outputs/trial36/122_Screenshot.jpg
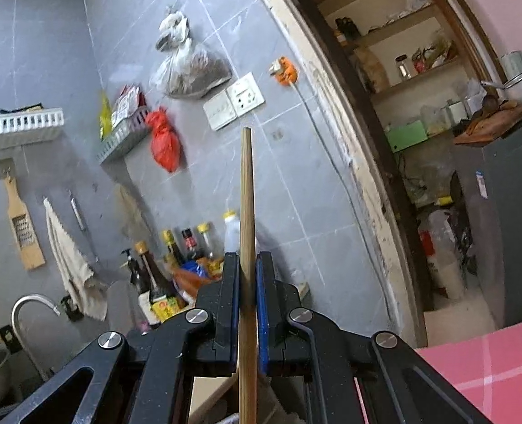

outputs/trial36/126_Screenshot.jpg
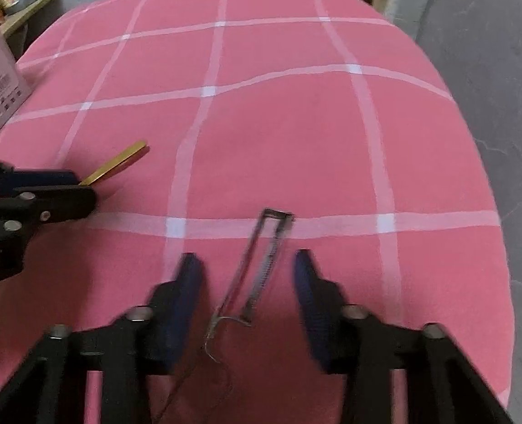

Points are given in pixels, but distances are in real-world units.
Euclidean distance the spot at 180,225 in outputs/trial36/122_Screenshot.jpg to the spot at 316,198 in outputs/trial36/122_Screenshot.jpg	46.8cm
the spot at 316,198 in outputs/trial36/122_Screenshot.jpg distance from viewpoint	64.2cm
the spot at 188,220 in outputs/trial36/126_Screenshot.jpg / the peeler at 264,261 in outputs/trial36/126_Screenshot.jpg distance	4.0cm
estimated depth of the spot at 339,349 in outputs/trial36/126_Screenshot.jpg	7.3cm
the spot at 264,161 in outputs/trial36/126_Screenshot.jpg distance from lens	14.8cm
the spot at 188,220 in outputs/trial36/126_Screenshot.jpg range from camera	13.1cm
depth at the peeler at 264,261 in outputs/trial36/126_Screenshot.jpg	12.3cm
